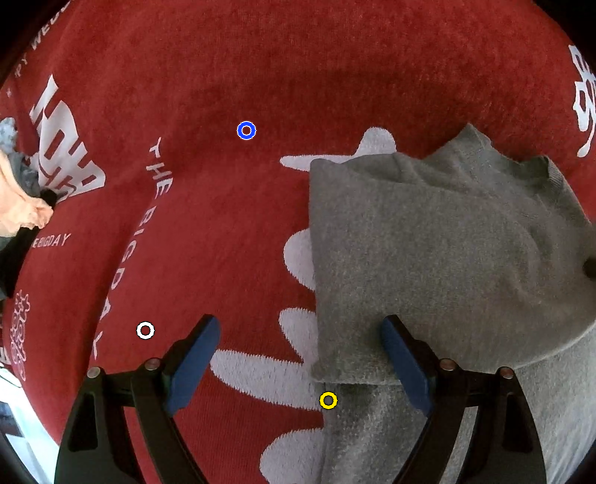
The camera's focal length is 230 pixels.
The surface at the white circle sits 14.0 cm from the camera.
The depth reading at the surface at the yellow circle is 10.4 cm.
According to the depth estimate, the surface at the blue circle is 19.7 cm from the camera.
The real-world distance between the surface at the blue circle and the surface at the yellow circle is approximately 22.8 cm.
